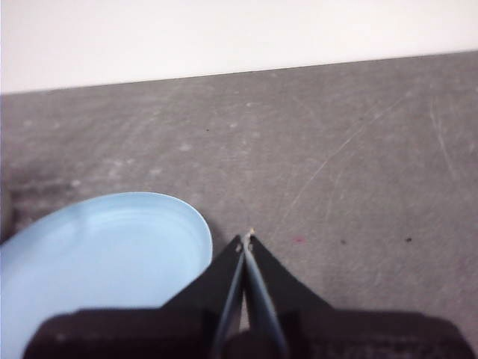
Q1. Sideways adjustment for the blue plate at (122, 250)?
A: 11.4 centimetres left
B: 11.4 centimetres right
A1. A

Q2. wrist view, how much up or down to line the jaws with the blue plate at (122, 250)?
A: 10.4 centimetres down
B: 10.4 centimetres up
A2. A

